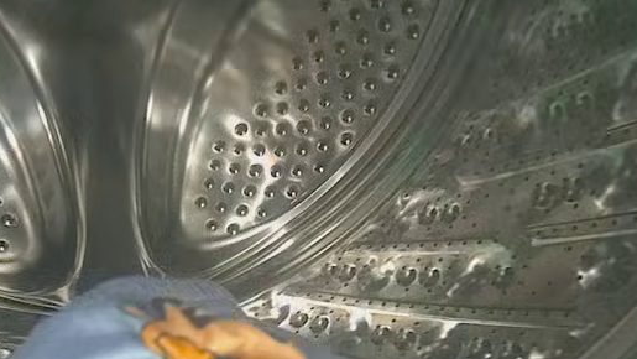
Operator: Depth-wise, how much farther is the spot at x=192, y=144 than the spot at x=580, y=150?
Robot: 5.5cm
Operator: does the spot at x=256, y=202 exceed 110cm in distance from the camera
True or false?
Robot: false
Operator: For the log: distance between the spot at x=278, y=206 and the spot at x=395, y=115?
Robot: 10.0cm
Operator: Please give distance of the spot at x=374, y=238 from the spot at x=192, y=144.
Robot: 13.9cm
